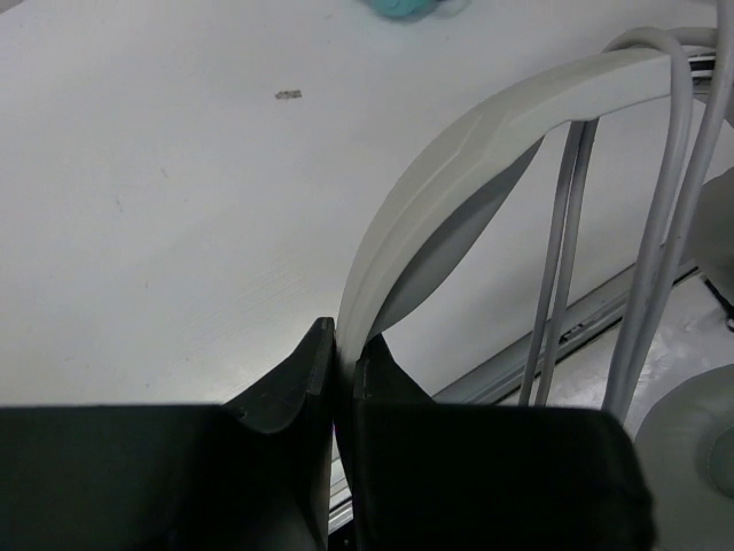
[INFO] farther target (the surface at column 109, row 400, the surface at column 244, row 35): surface at column 244, row 35
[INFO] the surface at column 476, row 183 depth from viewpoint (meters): 0.095
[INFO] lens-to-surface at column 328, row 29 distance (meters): 0.553
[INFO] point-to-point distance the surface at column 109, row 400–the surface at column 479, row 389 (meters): 0.397
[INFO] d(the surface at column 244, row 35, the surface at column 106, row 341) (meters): 0.402
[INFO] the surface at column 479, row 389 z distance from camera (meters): 0.472
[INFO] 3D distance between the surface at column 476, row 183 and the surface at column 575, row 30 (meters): 0.575
